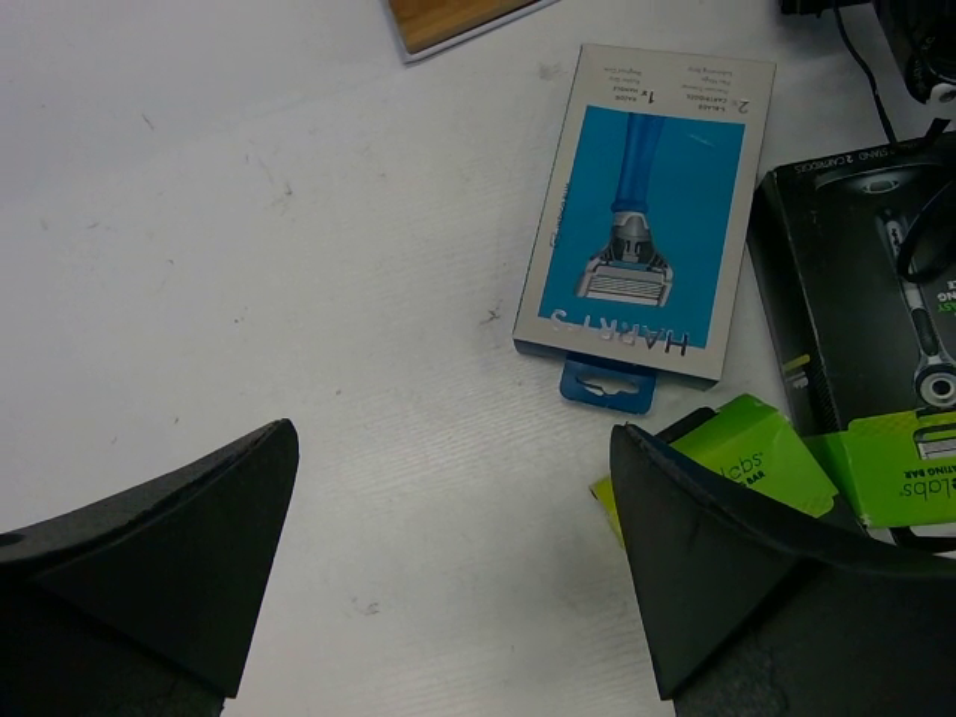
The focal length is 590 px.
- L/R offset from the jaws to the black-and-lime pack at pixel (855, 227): Right: 7.5 inches
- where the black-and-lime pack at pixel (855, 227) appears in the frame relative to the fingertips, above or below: Above
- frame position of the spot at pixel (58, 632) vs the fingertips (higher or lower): Lower
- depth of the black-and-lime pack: 11.3 inches
